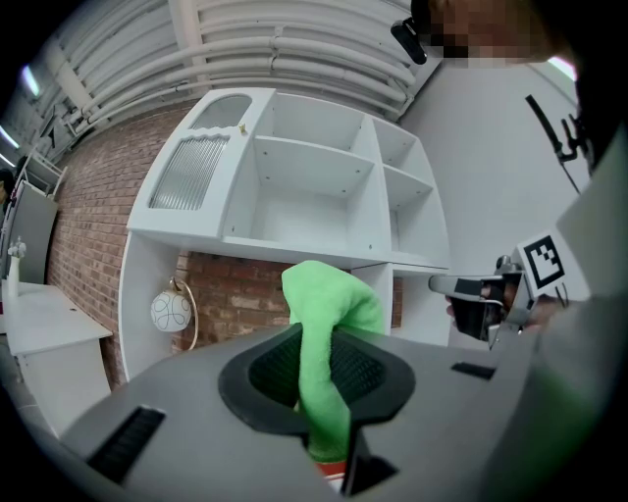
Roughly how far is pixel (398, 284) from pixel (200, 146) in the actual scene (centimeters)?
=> 90 cm
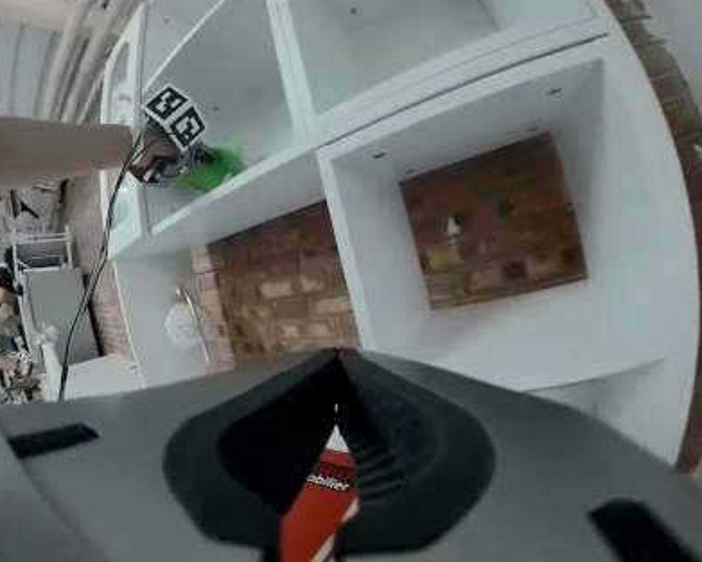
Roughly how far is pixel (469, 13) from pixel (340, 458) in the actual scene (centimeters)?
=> 82 cm
